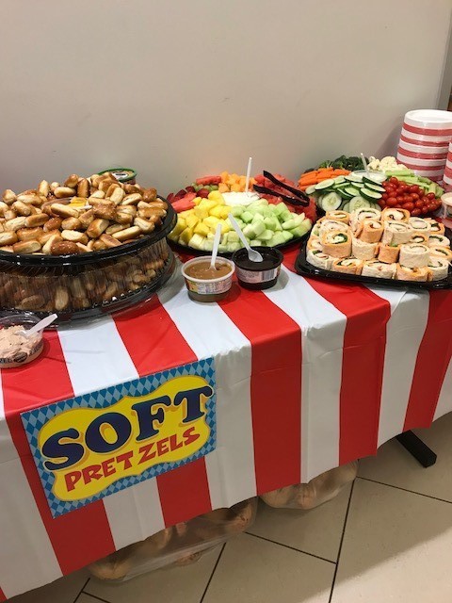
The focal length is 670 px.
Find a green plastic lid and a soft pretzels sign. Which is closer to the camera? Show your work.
Green plastic lid: at (121, 173), depth ≈ 179.6 cm
Soft pretzels sign: at (121, 433), depth ≈ 136.6 cm
Comparison: 136.6 < 179.6
Closer to the camera: soft pretzels sign
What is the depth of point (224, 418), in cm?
147.3
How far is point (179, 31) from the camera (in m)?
1.788
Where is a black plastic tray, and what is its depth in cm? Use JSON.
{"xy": [230, 253], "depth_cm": 165.2}
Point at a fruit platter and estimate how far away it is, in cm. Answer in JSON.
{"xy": [249, 209], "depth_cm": 172.8}
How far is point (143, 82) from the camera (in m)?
1.808
